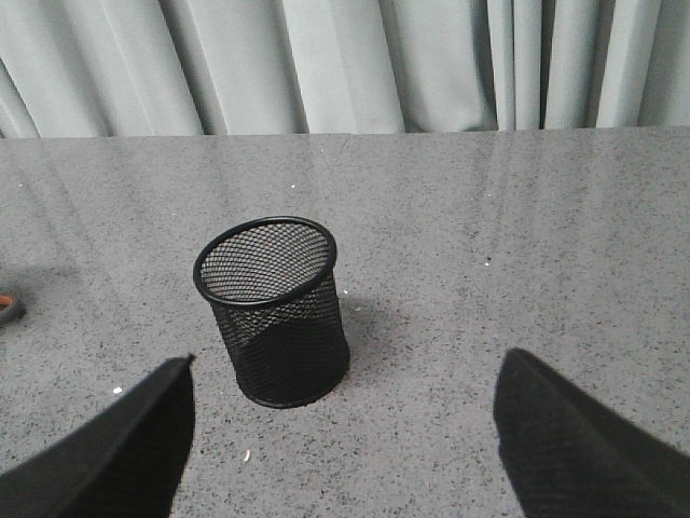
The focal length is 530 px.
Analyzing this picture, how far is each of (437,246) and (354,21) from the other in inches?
11.72

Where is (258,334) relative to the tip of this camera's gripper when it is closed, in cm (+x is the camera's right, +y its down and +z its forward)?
(-5.4, 1.9, 19.1)

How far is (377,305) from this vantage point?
417mm

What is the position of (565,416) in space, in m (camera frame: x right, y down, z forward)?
(0.034, 0.027, 0.084)

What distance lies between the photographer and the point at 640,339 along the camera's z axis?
14.08 inches

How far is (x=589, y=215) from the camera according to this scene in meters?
0.479

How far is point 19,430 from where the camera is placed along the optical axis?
359mm

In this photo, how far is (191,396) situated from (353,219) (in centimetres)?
42.2

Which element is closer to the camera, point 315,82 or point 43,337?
point 43,337

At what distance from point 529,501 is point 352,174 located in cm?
51.8

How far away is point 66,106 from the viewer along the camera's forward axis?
0.759 metres

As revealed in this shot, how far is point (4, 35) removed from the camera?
0.711 m

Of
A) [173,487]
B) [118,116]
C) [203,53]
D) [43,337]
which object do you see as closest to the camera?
[173,487]

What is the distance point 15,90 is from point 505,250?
2.451 feet

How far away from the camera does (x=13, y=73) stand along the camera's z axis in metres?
0.751

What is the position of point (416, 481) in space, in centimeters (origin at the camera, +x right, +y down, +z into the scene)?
(3.7, 13.0, 29.6)

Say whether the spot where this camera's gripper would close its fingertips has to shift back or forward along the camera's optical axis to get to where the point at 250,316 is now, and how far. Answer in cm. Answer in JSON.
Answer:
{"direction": "forward", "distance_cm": 18.3}

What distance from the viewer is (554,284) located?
1.351ft

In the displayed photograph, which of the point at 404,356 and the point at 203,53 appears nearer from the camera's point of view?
the point at 404,356

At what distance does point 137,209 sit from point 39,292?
144mm

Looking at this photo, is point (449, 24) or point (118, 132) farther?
point (118, 132)

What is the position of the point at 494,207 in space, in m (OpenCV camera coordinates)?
(0.140, -0.038, 0.510)

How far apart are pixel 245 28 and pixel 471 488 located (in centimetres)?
56.6

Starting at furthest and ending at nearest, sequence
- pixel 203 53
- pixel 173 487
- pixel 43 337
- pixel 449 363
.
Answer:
pixel 203 53, pixel 43 337, pixel 449 363, pixel 173 487

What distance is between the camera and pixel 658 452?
73 mm

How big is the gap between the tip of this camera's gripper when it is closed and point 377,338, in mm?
275

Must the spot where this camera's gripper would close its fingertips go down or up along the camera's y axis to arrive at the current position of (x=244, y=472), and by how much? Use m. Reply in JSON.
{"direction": "down", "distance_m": 0.101}
